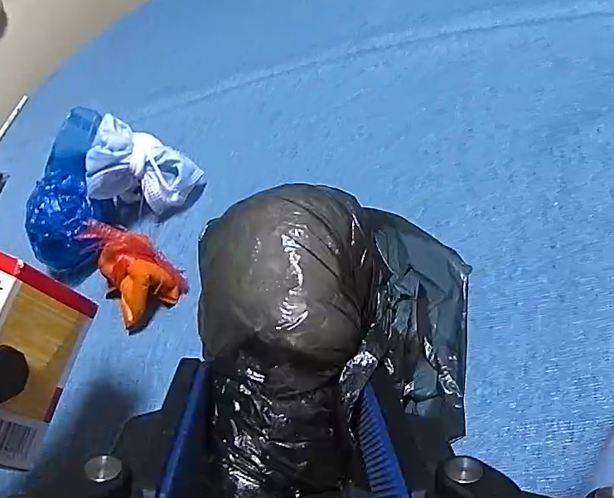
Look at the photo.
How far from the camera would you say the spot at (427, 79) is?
~32.1 centimetres
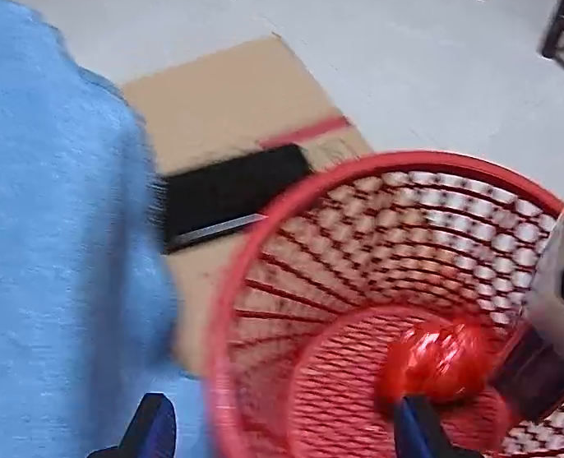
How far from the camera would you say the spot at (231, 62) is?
~50.0 centimetres
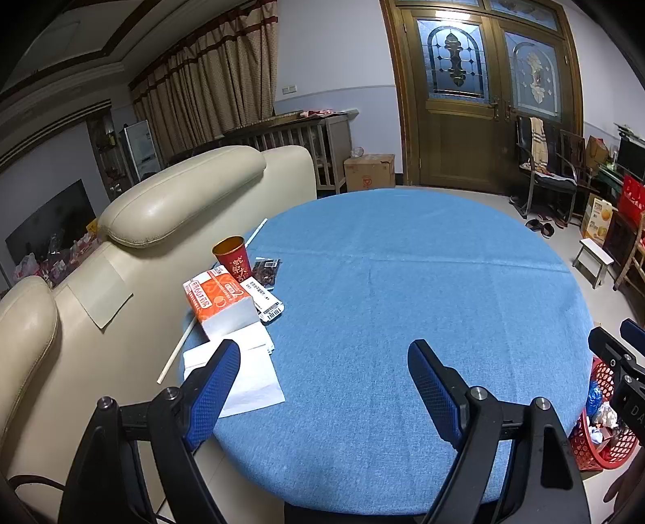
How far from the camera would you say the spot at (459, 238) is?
~49.7 centimetres
